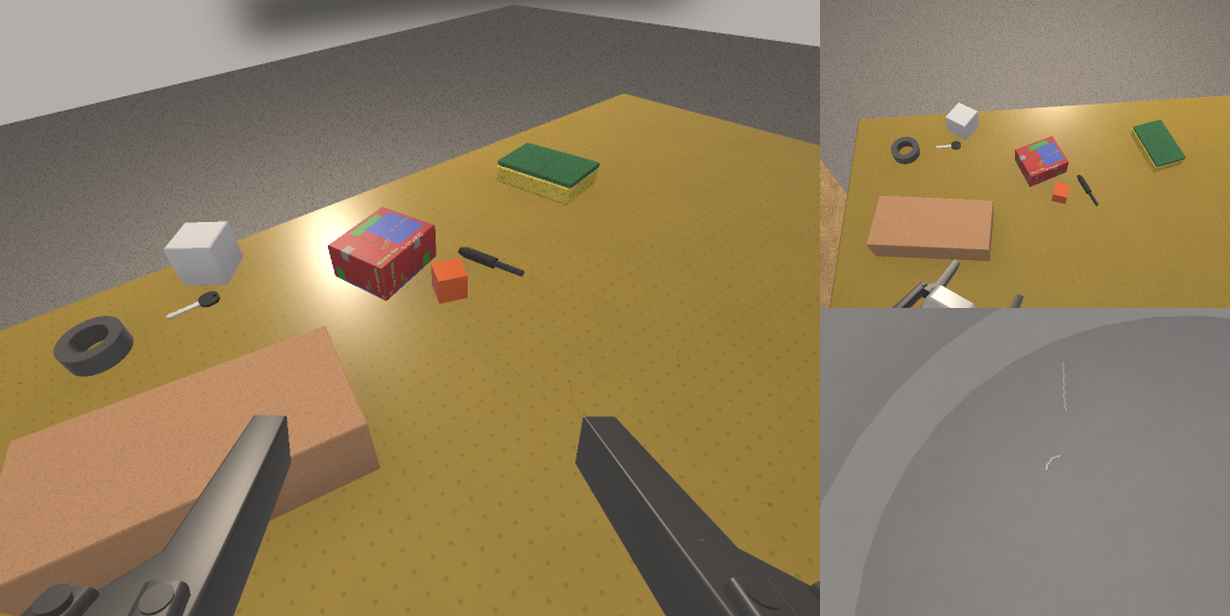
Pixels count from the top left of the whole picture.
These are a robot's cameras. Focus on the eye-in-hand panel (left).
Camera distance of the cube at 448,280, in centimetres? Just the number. 36.2
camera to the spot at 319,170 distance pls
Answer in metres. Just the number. 2.360
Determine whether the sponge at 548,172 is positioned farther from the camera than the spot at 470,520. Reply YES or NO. YES
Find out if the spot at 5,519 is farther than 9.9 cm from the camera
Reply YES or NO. YES
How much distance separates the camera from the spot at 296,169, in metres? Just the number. 2.395
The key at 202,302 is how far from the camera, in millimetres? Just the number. 402
